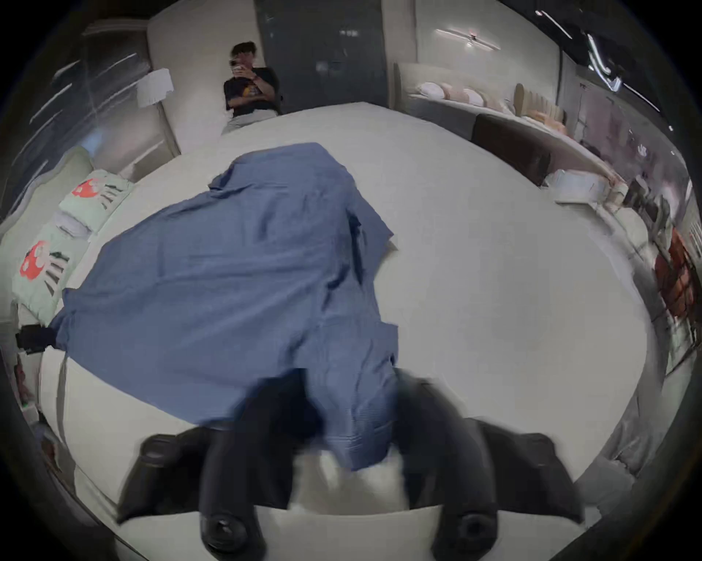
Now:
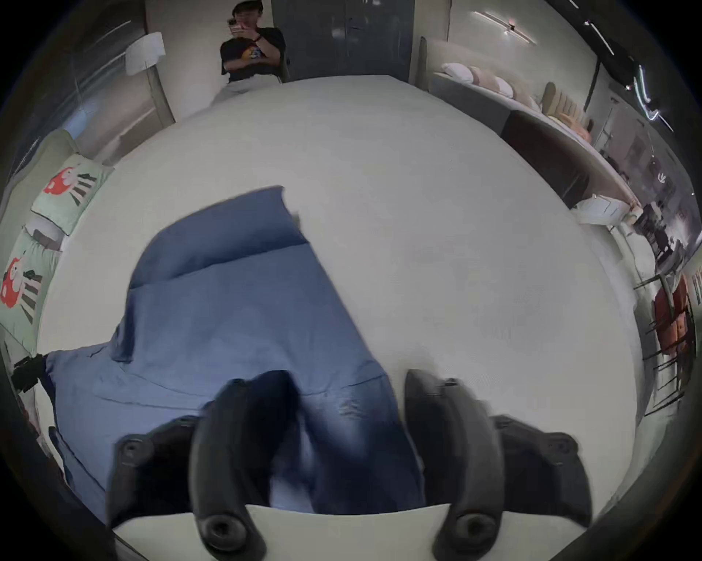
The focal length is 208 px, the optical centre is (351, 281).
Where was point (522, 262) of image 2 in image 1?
[428, 165]
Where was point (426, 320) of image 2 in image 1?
[364, 179]
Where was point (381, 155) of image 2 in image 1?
[348, 141]
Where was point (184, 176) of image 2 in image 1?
[225, 165]
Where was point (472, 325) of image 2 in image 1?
[389, 179]
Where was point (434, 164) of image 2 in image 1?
[379, 141]
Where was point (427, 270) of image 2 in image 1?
[366, 168]
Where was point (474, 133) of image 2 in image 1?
[417, 127]
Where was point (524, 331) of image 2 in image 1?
[426, 182]
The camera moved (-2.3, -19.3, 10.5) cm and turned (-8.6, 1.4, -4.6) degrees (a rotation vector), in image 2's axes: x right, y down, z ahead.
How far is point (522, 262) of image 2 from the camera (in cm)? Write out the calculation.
Match in image 1: (428, 165)
Lens distortion: too large to triangulate
Depth by eye ≈ 14.4 cm
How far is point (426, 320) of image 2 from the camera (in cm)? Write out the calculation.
Match in image 1: (364, 179)
Lens distortion: too large to triangulate
Depth by eye ≈ 12.3 cm
